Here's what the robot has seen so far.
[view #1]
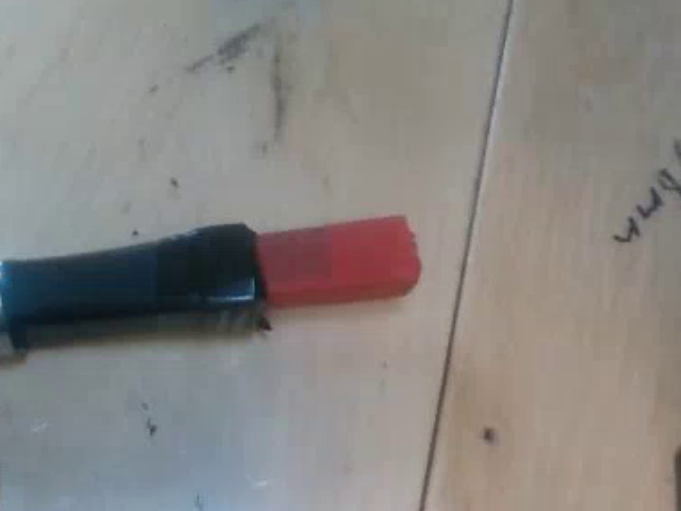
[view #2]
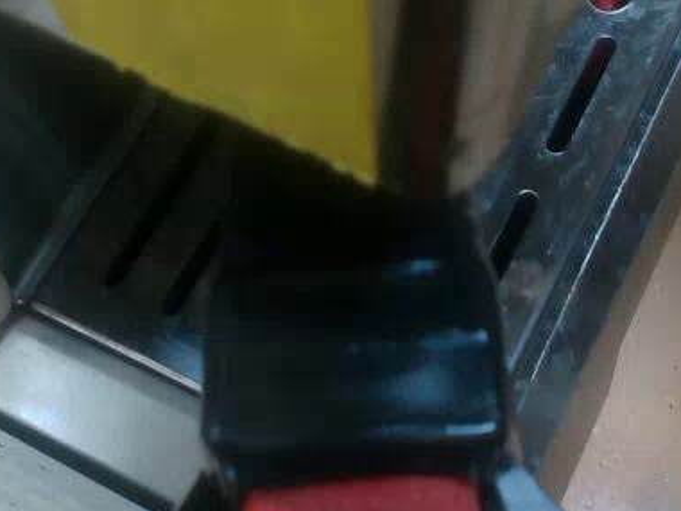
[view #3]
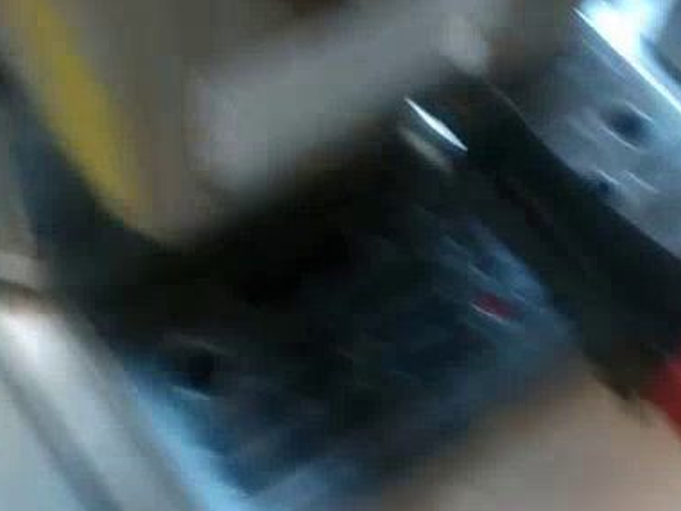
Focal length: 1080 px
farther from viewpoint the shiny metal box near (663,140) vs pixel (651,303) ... the shiny metal box near (663,140)
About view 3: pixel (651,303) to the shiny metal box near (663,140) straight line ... 230 mm
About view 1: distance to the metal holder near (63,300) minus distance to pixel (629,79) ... -93 mm
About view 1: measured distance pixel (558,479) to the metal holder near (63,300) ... 155 mm
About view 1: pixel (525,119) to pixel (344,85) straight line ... 64 mm
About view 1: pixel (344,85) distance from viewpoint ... 372 mm
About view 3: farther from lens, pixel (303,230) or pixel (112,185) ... pixel (303,230)
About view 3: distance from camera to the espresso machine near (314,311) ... 409 mm
